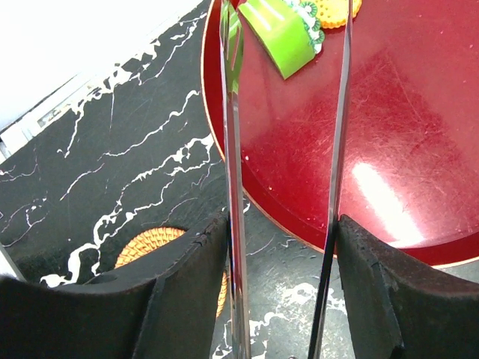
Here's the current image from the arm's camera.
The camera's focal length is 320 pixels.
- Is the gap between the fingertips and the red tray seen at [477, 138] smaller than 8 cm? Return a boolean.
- False
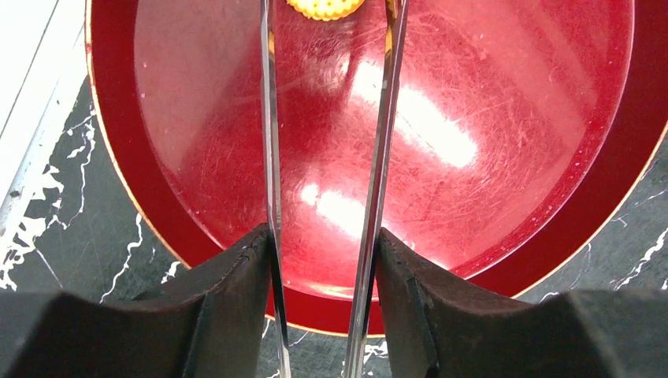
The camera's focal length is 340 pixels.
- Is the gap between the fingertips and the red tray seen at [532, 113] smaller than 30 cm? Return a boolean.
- True
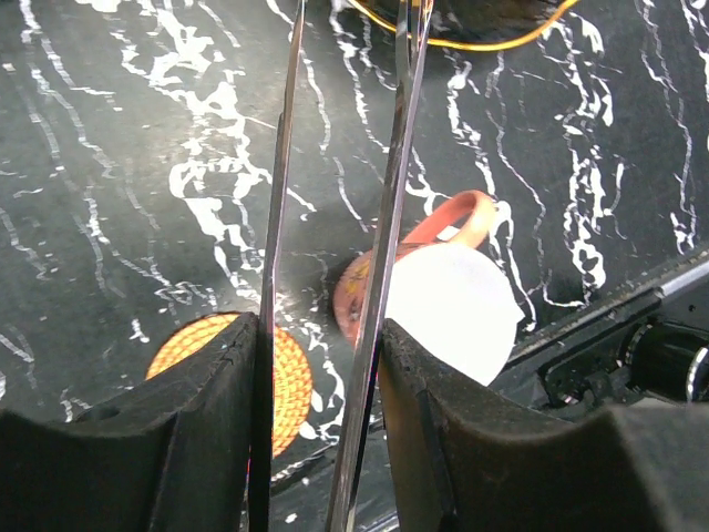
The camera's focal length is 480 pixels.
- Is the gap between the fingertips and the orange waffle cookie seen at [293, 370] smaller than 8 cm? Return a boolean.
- False
